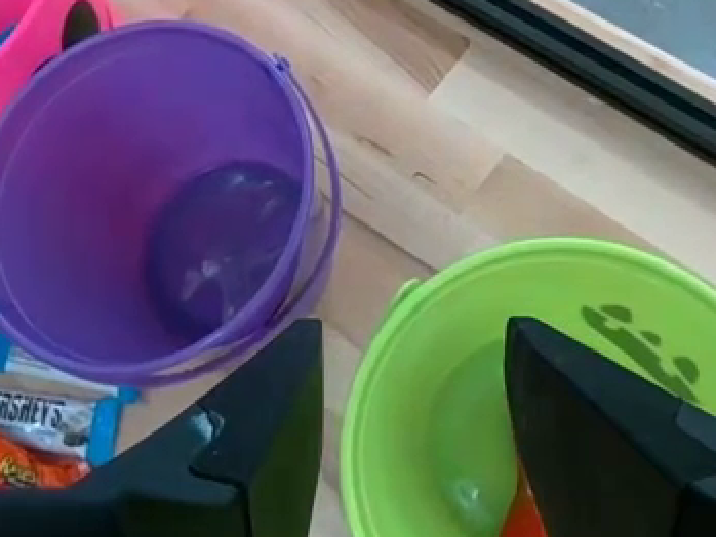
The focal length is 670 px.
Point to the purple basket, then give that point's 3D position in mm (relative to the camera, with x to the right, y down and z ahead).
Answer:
(148, 183), at (-112, -46, 358)

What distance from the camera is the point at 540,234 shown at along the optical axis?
344 millimetres

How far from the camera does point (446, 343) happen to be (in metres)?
0.288

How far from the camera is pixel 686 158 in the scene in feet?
1.107

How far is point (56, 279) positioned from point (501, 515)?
23.2 centimetres

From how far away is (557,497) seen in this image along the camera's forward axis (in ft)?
0.288

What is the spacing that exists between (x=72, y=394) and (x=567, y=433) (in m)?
0.338

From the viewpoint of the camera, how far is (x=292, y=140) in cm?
30.9

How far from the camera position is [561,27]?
1.153ft

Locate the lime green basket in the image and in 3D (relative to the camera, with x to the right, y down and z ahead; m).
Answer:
[458,396], at (0.049, 0.062, 0.330)

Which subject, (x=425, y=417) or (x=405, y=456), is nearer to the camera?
(x=405, y=456)

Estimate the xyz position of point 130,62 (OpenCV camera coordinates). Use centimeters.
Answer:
(-9.8, -8.9, 28.7)

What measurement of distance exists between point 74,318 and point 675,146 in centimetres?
30.5

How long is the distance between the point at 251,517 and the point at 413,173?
1.035 ft

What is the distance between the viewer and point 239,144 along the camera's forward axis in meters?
0.349

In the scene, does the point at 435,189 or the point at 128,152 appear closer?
the point at 128,152

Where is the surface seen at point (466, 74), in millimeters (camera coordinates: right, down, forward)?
(61, -109, 370)

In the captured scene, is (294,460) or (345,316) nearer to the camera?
(294,460)

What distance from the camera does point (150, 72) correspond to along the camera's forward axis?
0.961 feet
